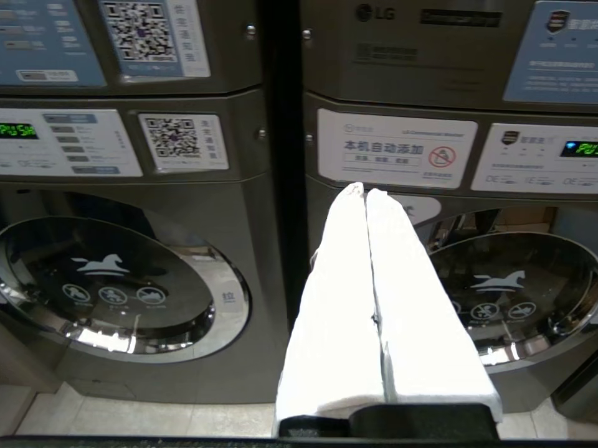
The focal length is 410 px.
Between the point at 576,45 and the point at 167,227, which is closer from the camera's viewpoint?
the point at 576,45

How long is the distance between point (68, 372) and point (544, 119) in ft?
4.061

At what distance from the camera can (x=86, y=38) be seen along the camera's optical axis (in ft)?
1.456

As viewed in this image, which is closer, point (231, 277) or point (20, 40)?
point (20, 40)

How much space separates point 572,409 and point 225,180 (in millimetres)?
1153

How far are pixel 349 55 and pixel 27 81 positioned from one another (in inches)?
14.22

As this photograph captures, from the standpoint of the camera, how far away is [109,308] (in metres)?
0.871

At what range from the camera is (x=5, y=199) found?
0.648 meters

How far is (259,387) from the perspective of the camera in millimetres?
1107

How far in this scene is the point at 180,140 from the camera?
54.1 centimetres

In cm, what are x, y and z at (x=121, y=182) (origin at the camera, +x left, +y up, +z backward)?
(24.7, 5.8, -59.2)

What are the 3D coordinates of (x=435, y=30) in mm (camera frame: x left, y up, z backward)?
(-135, 191, -399)

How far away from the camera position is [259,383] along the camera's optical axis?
1.094m

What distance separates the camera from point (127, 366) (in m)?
1.046

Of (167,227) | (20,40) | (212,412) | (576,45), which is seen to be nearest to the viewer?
(576,45)

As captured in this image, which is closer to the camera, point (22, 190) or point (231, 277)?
point (22, 190)

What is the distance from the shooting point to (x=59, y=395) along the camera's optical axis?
1263 millimetres

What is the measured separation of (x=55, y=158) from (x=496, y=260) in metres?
0.678

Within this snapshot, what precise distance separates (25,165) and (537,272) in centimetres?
80.1

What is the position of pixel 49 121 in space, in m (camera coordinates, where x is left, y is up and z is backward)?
(0.302, 0.125, -0.521)

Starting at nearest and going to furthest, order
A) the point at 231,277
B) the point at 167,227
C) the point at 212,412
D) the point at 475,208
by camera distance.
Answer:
the point at 475,208 < the point at 167,227 < the point at 231,277 < the point at 212,412

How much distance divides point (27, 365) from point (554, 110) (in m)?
1.323

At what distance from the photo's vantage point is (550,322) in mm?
791
